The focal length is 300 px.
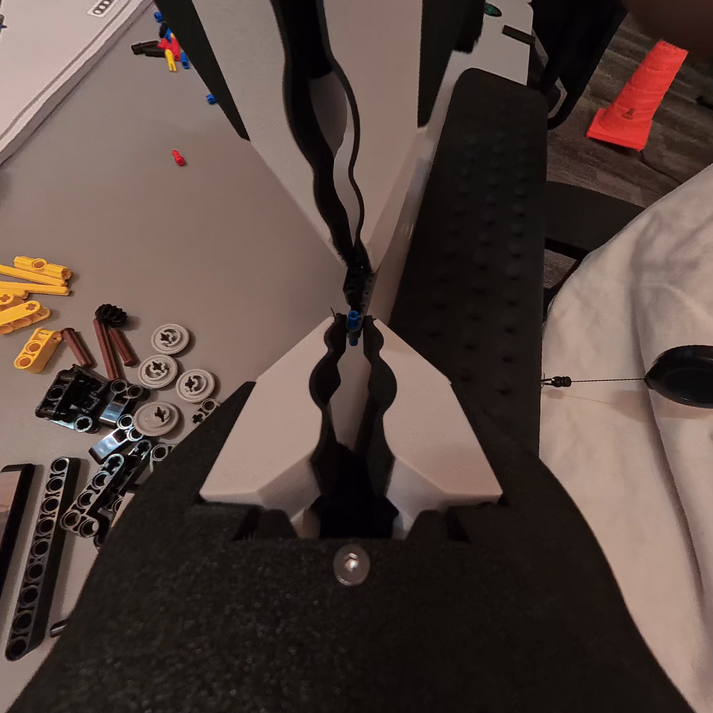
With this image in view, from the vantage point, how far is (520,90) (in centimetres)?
30.5

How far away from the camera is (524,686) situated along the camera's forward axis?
0.038 meters

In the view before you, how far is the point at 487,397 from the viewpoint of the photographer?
0.172 metres

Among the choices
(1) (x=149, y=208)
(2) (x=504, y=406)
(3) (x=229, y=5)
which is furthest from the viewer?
(1) (x=149, y=208)

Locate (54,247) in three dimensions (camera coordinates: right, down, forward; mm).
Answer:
(-179, -65, 177)

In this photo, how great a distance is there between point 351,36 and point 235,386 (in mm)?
150

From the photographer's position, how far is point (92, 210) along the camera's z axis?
19.1cm

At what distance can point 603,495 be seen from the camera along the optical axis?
0.173 m

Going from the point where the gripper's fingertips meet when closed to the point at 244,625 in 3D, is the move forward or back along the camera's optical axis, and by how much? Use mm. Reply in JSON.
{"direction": "back", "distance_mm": 110}

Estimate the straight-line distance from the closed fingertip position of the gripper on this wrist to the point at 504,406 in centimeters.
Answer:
9.7

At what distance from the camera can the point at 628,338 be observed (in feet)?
0.634

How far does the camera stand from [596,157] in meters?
1.614

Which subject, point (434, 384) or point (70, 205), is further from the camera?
point (70, 205)

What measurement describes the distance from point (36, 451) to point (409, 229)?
10.16 inches

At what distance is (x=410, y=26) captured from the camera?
7.4 cm

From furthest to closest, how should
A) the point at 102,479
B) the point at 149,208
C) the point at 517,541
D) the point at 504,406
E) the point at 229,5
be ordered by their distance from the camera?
the point at 149,208 > the point at 504,406 > the point at 102,479 > the point at 229,5 > the point at 517,541

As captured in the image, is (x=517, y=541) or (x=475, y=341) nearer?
(x=517, y=541)

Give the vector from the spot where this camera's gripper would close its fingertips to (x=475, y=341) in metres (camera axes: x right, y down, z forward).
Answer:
(0.074, 0.005, 0.032)

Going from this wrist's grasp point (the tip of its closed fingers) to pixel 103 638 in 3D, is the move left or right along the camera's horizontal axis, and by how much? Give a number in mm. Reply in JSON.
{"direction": "left", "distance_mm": 38}

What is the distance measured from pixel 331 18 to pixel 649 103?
238.7cm

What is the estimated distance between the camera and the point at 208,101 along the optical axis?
24.3cm

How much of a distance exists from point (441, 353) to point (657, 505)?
13.9cm

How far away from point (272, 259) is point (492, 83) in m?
0.300

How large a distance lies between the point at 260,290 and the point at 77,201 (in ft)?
0.425

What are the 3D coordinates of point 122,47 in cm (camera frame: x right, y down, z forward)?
(-19.5, -25.7, 24.9)

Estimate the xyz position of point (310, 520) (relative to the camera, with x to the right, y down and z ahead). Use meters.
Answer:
(-0.023, 0.082, 0.149)
